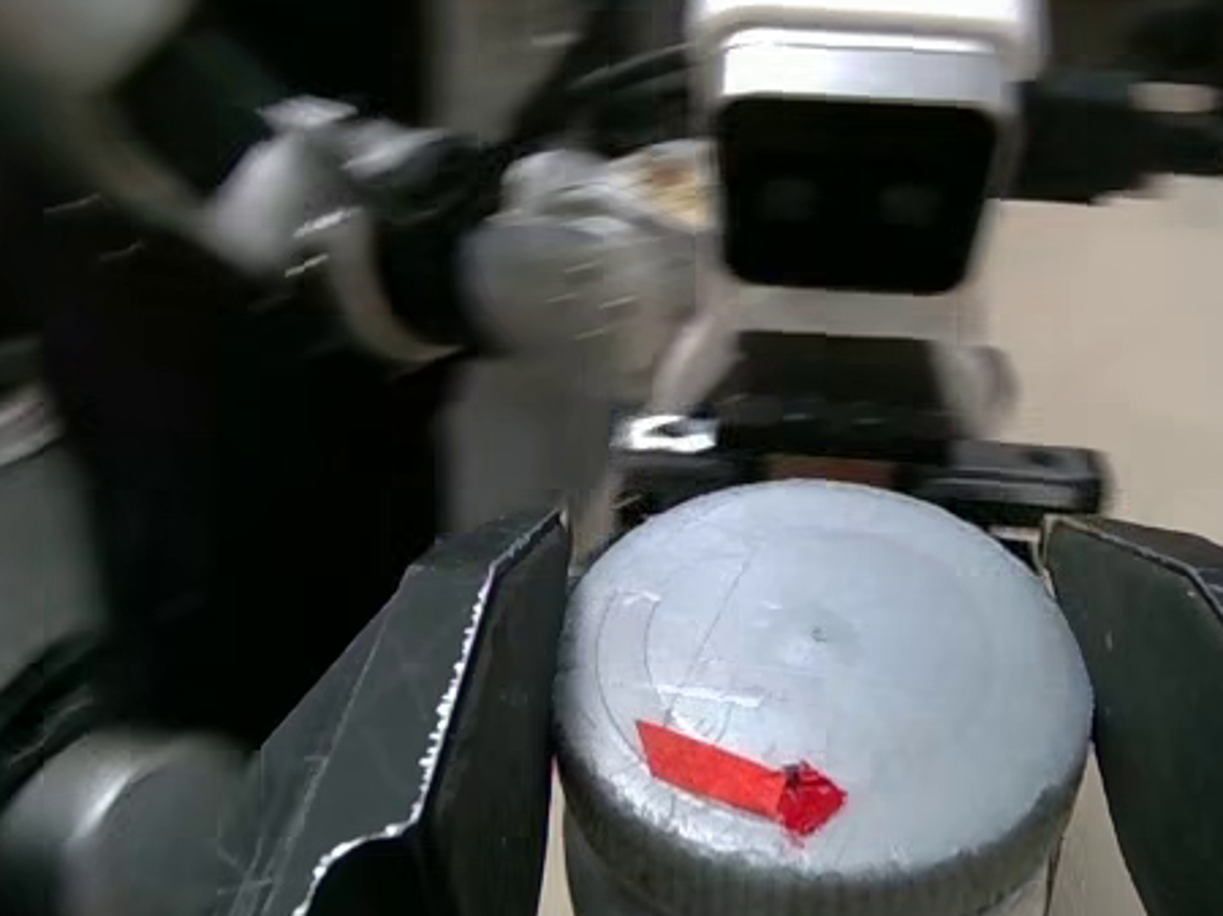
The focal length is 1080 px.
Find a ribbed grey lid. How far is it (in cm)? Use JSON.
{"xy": [838, 629], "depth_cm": 9.0}
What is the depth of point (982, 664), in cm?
8.7
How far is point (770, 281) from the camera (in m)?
0.167
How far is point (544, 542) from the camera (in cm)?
9.2
